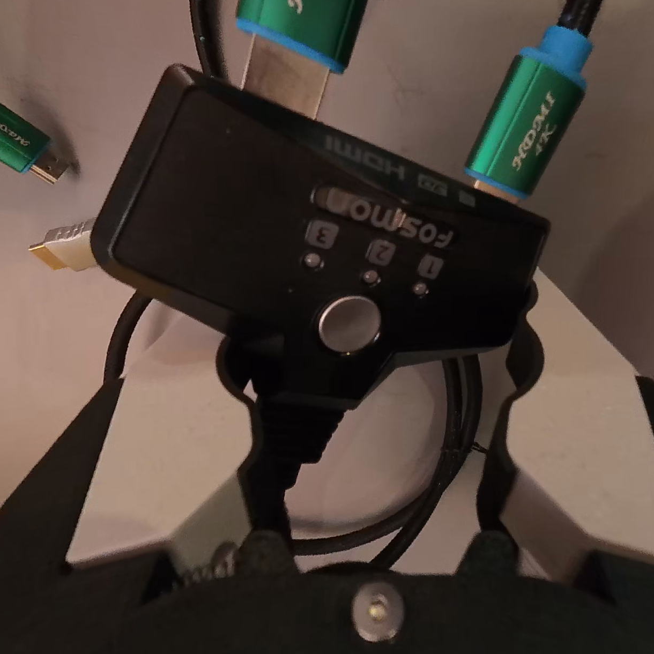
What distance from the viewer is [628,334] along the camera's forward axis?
0.649 ft

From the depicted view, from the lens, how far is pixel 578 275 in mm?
193

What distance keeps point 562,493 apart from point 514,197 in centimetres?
6.5

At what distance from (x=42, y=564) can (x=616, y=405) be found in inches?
3.68

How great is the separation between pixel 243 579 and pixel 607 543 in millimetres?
48

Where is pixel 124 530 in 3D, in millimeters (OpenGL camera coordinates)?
(-28, -28, -67)

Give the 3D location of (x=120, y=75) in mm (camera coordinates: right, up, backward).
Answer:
(-85, 107, -190)

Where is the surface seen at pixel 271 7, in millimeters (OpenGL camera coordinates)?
(-8, 51, -68)

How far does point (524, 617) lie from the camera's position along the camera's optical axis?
4.7 cm

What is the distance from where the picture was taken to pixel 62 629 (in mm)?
57

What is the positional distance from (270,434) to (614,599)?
0.078m

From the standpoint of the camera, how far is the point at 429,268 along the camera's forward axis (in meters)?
0.095

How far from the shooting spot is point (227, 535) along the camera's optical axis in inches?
2.87

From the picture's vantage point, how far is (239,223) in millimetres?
82

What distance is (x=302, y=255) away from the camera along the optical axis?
0.285 feet

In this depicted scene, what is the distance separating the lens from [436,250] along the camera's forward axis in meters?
0.093

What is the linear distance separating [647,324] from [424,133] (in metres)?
0.144
